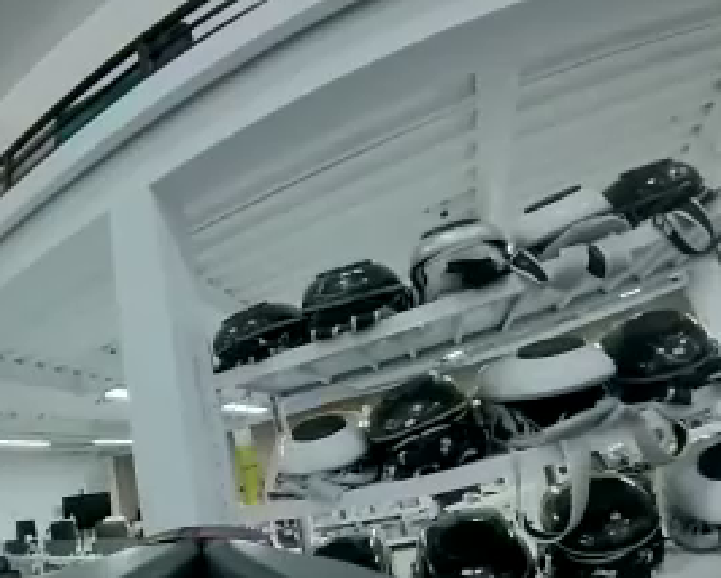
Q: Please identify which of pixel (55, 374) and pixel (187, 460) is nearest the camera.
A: pixel (187, 460)
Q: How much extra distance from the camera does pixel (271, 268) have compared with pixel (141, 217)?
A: around 1.53 metres
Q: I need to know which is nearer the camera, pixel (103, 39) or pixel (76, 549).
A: pixel (103, 39)
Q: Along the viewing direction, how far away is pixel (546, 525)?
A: around 1.19 metres
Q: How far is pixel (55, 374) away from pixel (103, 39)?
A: around 3.28 metres
